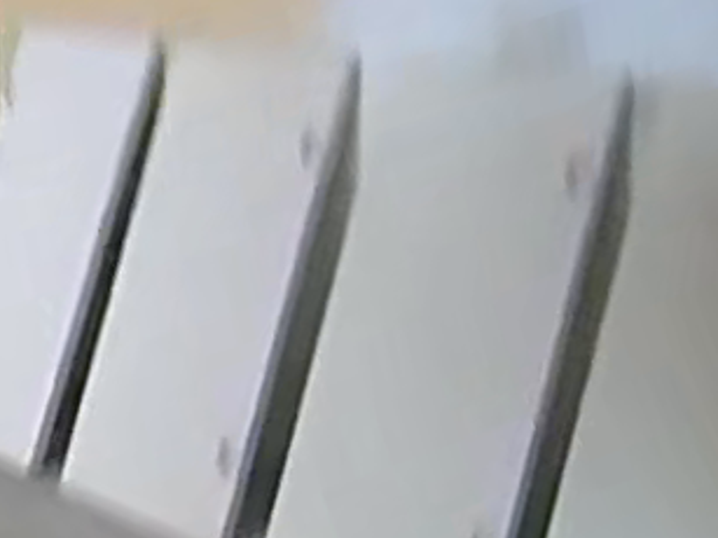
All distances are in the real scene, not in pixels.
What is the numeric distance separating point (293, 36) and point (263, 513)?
53.1 centimetres

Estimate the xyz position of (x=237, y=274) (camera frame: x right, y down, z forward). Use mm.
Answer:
(-134, 6, 1508)

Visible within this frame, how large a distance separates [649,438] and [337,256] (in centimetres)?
41.6

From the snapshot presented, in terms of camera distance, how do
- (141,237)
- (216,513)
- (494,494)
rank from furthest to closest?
1. (141,237)
2. (216,513)
3. (494,494)

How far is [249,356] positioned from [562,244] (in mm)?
396

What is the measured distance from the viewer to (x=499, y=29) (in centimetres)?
137.2

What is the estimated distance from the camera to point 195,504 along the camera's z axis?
1.444 m

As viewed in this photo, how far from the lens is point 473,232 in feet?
4.411

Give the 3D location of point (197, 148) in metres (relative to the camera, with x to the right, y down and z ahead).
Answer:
(-0.185, -0.138, 1.569)

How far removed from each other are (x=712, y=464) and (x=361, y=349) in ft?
1.268

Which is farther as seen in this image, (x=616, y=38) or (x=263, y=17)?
(x=263, y=17)

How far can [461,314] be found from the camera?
4.368ft

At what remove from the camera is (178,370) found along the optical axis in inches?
59.17

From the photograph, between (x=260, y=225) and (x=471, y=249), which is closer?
(x=471, y=249)

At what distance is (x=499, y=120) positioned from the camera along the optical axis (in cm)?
134.1

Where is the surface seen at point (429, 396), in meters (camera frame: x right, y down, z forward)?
(0.069, 0.125, 1.330)

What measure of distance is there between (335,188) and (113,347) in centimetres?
31.5

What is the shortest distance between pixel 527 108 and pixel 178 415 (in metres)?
0.505

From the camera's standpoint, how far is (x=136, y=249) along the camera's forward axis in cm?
158.3

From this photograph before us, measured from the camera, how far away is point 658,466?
4.920 feet

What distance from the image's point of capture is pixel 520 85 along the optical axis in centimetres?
133.7

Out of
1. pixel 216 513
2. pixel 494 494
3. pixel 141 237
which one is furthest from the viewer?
pixel 141 237

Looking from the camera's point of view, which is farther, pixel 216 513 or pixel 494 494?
pixel 216 513
